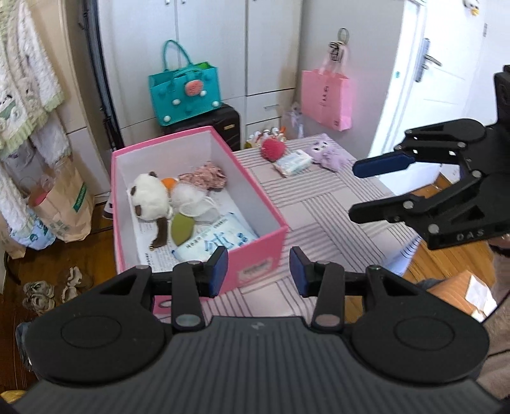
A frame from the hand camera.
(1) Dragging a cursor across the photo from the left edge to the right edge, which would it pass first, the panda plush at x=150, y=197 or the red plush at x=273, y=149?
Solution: the panda plush
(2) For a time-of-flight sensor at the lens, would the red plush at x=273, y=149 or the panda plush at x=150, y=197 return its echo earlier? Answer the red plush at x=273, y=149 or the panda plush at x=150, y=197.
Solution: the panda plush
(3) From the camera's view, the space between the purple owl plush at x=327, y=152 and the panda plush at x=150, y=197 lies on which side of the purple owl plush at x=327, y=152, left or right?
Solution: left
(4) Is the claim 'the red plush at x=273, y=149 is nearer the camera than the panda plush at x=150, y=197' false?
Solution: yes
